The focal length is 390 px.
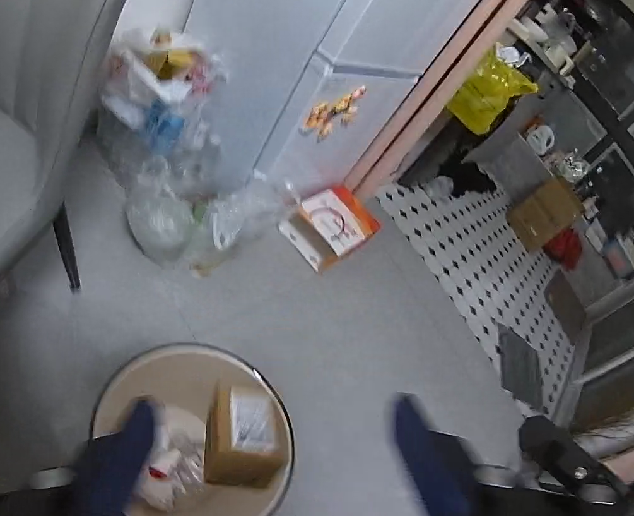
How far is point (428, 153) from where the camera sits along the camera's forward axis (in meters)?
1.627

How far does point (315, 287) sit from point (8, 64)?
97.9cm

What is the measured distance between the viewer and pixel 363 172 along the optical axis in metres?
1.303

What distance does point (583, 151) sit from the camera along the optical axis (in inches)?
87.05

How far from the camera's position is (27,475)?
52.4 centimetres

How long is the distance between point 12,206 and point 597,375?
2219 millimetres

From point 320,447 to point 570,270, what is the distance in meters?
2.468

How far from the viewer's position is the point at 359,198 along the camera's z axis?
137.7 centimetres

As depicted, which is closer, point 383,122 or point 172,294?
point 172,294

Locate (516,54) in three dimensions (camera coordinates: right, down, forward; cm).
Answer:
(70.7, -71.8, 108.3)

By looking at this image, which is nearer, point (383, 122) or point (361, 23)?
point (361, 23)

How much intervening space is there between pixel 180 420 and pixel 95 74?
53.5cm

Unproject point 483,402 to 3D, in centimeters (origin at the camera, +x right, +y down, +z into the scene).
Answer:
(62.3, 50.3, 125.8)

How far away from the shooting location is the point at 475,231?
1916 millimetres

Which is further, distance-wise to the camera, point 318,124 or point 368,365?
point 368,365

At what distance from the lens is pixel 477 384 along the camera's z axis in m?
1.291

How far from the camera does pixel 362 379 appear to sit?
41.60 inches

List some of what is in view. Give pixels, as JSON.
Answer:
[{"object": "small cardboard box", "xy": [243, 439]}]
